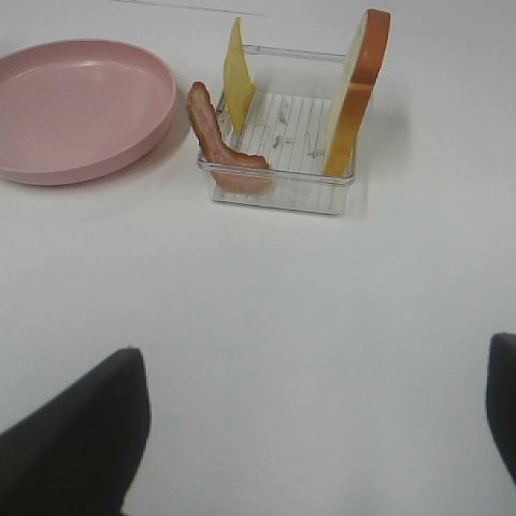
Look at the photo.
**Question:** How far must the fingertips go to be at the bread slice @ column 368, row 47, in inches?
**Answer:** Roughly 13.8 inches

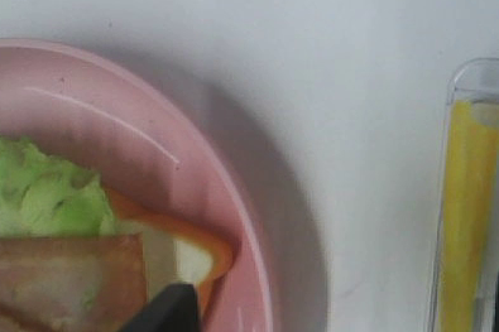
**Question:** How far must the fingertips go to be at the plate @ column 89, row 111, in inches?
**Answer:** Roughly 6.6 inches

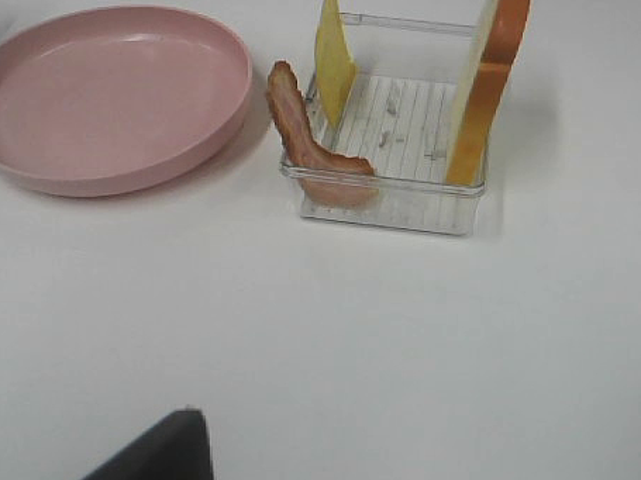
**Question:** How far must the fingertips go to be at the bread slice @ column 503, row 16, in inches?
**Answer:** Roughly 13.8 inches

